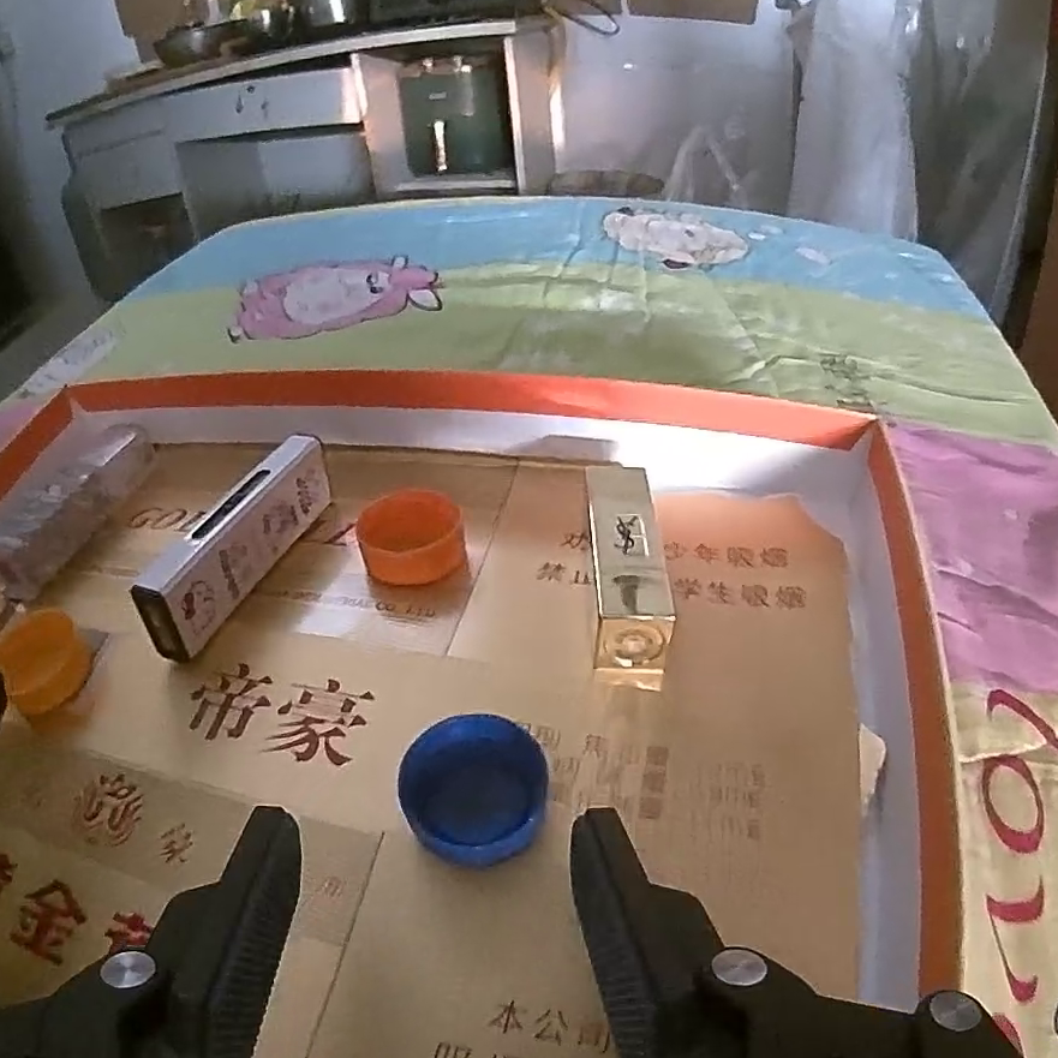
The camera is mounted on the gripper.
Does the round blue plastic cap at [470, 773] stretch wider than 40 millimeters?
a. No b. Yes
a
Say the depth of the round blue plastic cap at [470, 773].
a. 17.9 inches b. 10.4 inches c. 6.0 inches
c
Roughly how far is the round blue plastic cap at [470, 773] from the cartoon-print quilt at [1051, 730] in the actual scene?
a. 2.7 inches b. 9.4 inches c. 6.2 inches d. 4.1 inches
c
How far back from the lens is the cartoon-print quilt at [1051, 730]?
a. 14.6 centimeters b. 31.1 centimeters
a
